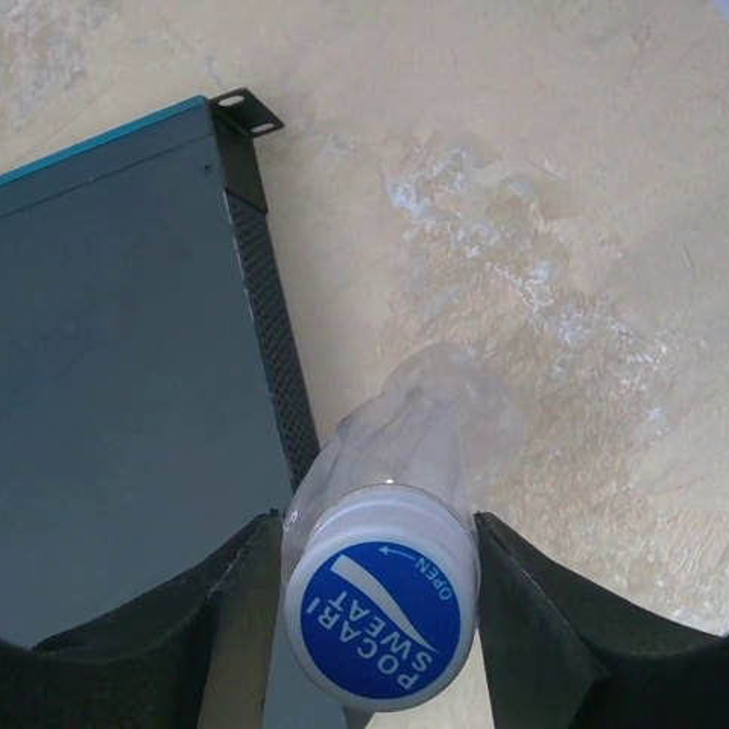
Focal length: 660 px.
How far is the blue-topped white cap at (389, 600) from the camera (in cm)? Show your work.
Physical span ≈ 3.2 cm
Opposite edges: (301, 558), (472, 640)
Span in pixels = sqrt((472 - 301)^2 + (640 - 558)^2) = 190 px
Depth = focal length * physical span / span in pixels = 660 * 3.2 / 190 = 11.1 cm
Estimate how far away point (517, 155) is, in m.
0.300
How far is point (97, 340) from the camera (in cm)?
30.1
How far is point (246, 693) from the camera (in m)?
0.113
